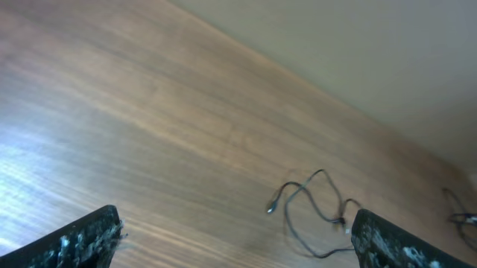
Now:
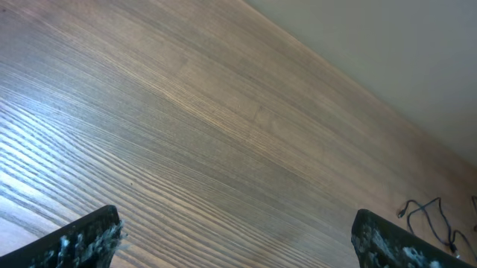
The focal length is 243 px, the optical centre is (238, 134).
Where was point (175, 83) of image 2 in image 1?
[146, 112]
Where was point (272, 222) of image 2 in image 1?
[253, 238]
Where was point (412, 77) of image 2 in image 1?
[374, 83]
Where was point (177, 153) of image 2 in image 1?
[153, 181]
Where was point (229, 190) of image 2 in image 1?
[208, 212]
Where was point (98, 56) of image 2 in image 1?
[65, 93]
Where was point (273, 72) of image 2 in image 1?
[243, 91]
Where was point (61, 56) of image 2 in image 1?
[26, 96]
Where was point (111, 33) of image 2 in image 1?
[78, 68]
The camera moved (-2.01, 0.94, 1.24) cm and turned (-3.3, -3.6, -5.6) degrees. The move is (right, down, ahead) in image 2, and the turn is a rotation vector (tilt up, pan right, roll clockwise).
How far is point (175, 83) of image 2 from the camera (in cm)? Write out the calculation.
In image 1: (146, 112)
Lens distortion: small
With the camera's turn undone = (146, 112) rotated by (3.3, 3.6, 5.6) degrees = (166, 90)
Shift in x = 166 - 175 = -9 px, too small to triangulate
Estimated depth ≈ 41.2 cm
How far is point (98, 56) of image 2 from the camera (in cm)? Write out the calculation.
In image 1: (65, 93)
Lens distortion: small
With the camera's turn undone = (65, 93) rotated by (3.3, 3.6, 5.6) degrees = (90, 65)
Shift in y = 65 - 56 = 9 px, too small to triangulate
Estimated depth ≈ 36.9 cm
